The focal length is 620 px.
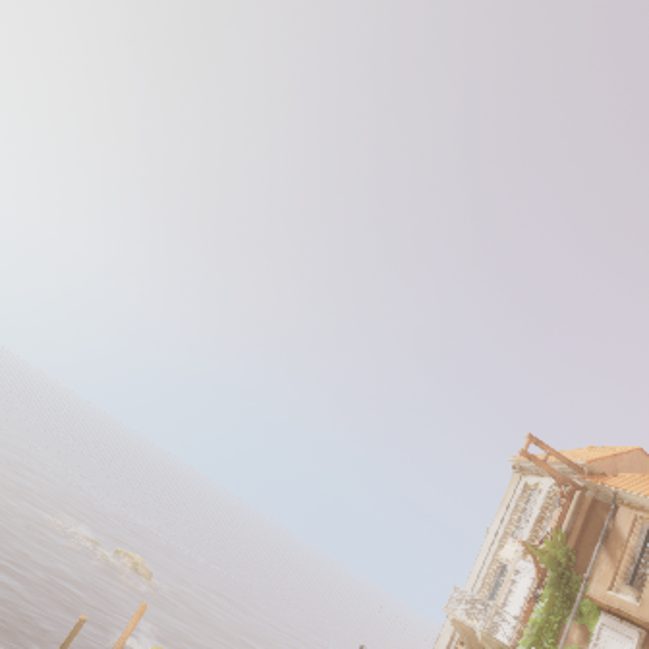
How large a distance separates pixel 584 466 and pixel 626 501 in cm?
223

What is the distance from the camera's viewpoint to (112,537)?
79857 millimetres

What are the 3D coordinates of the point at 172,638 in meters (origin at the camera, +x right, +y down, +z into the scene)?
(-13.45, 26.67, 55.16)

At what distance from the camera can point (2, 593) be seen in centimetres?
3990

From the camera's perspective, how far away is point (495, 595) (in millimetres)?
31280

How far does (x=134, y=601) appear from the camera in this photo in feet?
191

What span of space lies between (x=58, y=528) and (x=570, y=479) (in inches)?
2128

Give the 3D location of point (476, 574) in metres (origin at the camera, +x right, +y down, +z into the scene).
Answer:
(7.25, 12.12, 32.64)

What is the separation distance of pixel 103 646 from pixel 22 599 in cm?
628

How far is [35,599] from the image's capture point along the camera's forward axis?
140 ft

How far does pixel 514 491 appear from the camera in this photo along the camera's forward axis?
3381 centimetres

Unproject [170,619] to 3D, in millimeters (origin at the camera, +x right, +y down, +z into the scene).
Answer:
(-15039, 27635, 60762)

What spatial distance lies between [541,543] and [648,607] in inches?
182

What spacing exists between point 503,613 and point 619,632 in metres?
5.49

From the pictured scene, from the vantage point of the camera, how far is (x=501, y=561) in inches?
1265

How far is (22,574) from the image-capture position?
45.5 metres

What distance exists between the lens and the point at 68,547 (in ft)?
200

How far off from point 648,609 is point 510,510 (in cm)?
923
